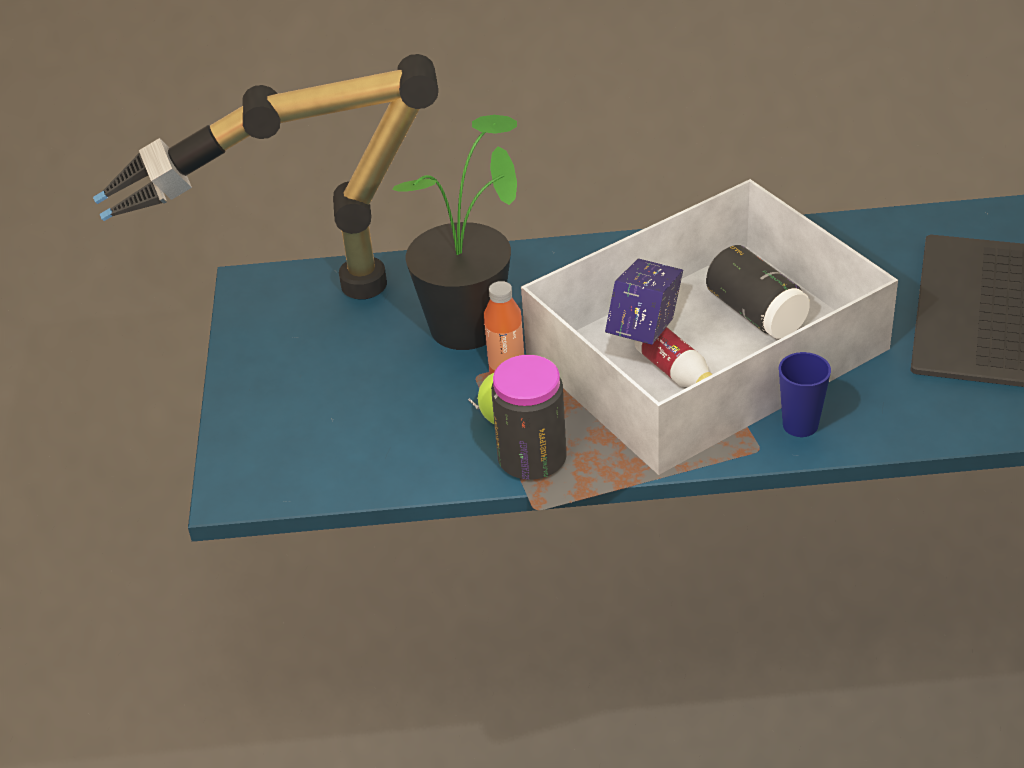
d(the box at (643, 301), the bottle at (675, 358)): 0.1 metres.
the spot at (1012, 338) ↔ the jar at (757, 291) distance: 0.4 metres.
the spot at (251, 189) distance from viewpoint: 3.9 metres.
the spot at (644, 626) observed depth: 2.8 metres.
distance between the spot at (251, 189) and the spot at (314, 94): 1.7 metres.
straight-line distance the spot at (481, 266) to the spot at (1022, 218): 0.8 metres.
